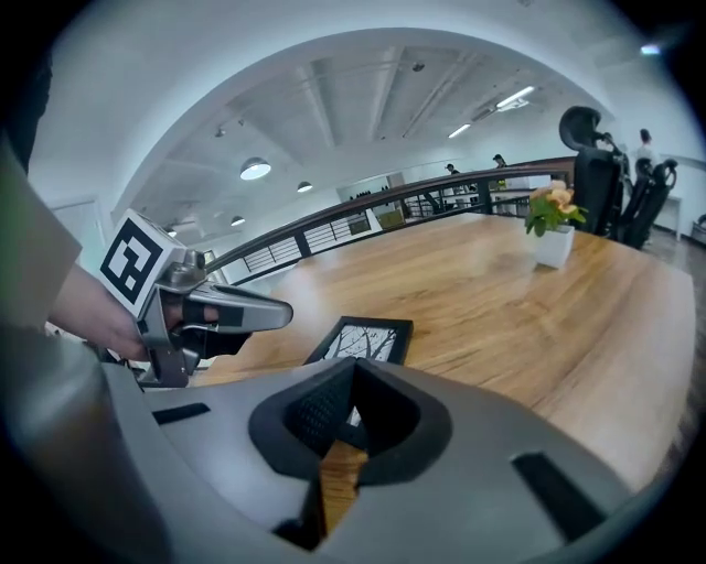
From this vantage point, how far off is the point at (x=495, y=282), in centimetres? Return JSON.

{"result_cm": 22.7}

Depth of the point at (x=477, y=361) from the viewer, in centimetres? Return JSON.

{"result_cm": 13.4}

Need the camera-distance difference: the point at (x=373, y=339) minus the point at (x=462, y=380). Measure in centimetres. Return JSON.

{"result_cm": 7.8}

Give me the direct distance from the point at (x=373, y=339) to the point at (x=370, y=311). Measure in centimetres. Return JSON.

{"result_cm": 7.4}

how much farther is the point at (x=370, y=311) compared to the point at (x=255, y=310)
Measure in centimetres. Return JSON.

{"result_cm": 13.7}

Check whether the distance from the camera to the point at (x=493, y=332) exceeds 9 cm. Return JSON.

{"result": true}

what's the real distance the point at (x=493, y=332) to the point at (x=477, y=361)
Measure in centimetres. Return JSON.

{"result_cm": 4.8}

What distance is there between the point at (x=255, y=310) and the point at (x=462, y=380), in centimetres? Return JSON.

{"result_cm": 20.1}

